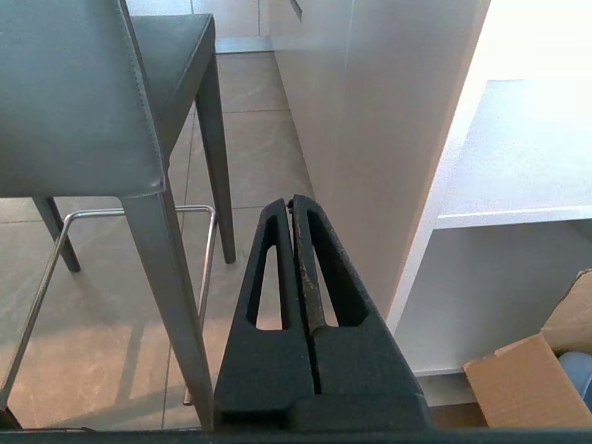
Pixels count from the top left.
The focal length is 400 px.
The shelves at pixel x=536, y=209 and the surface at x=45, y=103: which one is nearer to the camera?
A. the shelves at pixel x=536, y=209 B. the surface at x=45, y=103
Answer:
B
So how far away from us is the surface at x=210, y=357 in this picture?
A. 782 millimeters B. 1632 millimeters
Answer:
A
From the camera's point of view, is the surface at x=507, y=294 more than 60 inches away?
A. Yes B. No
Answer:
B
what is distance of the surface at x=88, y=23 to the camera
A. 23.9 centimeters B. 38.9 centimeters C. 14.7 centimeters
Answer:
A
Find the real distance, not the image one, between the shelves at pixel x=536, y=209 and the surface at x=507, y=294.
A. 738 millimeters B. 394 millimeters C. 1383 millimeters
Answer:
B
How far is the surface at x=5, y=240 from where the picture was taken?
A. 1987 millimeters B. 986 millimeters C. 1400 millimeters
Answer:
B
